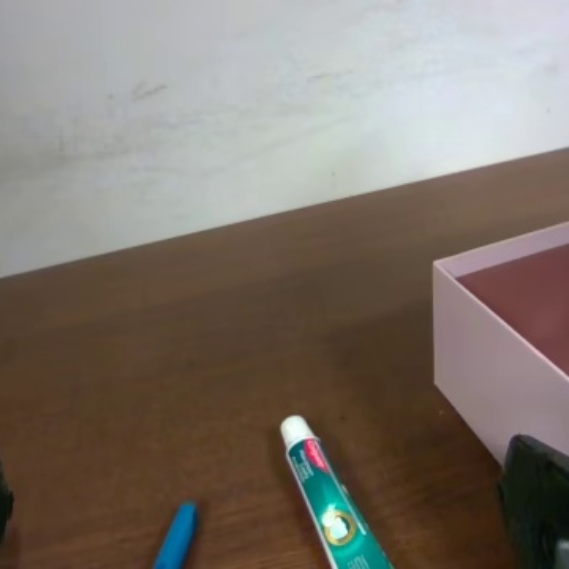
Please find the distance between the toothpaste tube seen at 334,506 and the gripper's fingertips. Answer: 17.6 cm
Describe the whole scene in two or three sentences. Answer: A brown wooden surface meets a scuffed, whitish wall that fills the top of the view. A green toothpaste tube with a white cap lies near the bottom, with the end of a blue object to its left and an open pale pink box to its right. Dark shapes, probably the gripper's fingers, show at the lower left and right edges.
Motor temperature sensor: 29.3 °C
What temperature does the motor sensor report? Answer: The motor sensor reports 29.3 °C.
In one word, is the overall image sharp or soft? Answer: Soft
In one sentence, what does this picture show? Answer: A toothpaste tube, a blue object and an open pink box sit on a brown wooden surface next to a pale wall.
